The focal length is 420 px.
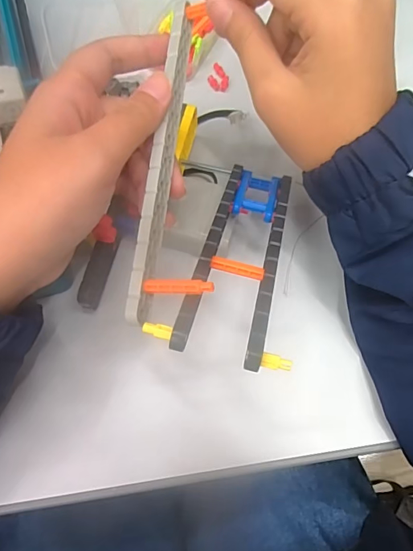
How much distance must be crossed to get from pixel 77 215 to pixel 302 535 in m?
0.308

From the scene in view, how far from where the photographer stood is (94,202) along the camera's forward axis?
0.188 meters

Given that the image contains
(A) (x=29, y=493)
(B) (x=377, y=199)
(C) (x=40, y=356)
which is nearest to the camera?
(B) (x=377, y=199)

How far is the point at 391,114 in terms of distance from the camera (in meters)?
0.200

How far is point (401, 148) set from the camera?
0.198 meters

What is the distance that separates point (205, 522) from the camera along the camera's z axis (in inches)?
14.72

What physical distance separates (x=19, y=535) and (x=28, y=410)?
0.194 metres

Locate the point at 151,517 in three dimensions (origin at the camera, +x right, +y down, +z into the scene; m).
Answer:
(-0.051, 0.223, 0.379)

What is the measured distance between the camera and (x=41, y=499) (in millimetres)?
227

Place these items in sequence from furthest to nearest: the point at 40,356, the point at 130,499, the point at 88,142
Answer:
1. the point at 130,499
2. the point at 40,356
3. the point at 88,142

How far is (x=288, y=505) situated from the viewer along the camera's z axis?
344 mm

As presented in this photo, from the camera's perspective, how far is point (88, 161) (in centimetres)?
17.8

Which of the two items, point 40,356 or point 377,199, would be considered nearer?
point 377,199

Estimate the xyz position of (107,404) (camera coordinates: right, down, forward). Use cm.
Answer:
(-5.8, 7.6, 24.7)

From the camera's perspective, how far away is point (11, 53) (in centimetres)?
28.1

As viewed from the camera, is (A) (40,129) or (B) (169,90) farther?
(B) (169,90)

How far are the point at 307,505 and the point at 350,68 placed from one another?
32.0cm

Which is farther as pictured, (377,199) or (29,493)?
(29,493)

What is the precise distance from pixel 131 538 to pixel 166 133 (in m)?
0.337

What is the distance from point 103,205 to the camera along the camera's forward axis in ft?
0.636

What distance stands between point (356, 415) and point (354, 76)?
0.596 feet

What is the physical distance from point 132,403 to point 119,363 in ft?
0.084

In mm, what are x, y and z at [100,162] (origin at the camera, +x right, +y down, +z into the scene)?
(-44, -47, 180)
